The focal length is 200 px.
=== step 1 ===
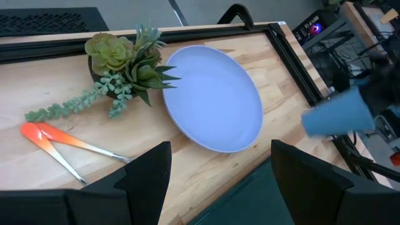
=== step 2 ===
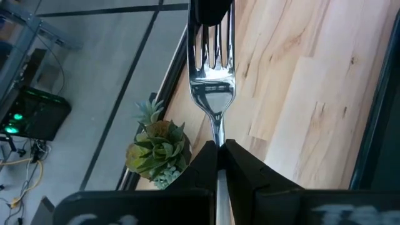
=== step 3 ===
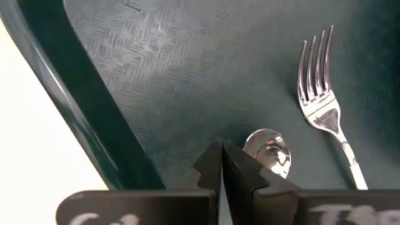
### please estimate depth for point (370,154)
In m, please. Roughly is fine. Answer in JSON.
{"estimate_m": 0.15}

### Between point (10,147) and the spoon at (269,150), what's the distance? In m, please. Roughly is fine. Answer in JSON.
{"estimate_m": 0.16}

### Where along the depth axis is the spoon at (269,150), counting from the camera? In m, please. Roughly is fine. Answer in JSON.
{"estimate_m": 0.14}

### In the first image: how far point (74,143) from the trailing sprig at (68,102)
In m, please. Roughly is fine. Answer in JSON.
{"estimate_m": 0.06}

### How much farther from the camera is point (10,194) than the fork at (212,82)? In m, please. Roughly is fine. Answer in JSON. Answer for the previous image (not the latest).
{"estimate_m": 2.24}

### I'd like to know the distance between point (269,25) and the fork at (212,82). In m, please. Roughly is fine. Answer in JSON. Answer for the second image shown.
{"estimate_m": 0.33}

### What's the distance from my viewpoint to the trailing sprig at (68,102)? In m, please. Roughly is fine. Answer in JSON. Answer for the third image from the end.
{"estimate_m": 0.30}

